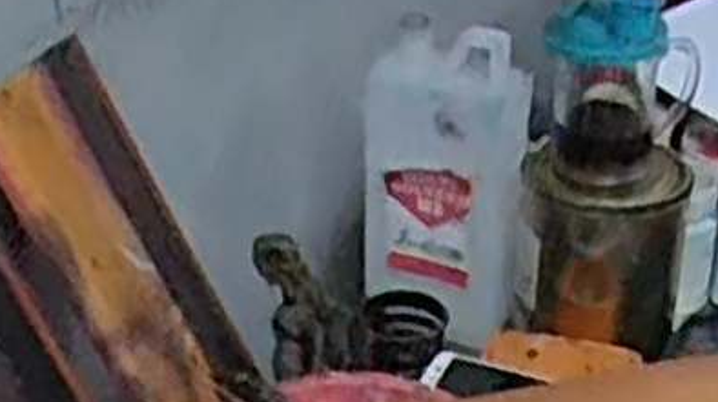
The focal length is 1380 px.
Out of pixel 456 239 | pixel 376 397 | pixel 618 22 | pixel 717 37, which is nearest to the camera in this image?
pixel 376 397

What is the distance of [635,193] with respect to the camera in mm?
828

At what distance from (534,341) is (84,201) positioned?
0.289 metres

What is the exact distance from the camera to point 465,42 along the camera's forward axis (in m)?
0.859

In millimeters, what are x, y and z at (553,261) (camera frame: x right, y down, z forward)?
(123, 38, 873)

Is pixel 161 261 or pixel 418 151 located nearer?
pixel 161 261

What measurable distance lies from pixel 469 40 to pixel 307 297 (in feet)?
0.707

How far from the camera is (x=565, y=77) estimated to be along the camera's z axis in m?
0.827

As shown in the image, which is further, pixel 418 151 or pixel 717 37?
pixel 717 37

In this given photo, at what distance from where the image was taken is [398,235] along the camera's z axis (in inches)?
36.00

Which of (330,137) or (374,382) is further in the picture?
(330,137)

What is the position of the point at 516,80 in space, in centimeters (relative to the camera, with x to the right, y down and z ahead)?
(9.7, -7.4, 84.8)

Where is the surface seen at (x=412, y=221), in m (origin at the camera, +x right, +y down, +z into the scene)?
(0.035, 0.013, 0.903)

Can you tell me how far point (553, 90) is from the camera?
833 millimetres

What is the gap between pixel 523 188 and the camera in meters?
0.853

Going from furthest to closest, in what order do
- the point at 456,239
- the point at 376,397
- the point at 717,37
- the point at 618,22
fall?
the point at 717,37 > the point at 456,239 > the point at 618,22 > the point at 376,397

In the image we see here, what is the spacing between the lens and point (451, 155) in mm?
862

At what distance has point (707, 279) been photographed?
946mm

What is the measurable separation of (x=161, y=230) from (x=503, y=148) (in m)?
0.218

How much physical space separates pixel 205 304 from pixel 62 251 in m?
0.098

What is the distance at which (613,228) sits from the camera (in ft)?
2.762

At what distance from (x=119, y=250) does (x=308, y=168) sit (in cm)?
27.1

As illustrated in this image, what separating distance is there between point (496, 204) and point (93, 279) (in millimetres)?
269
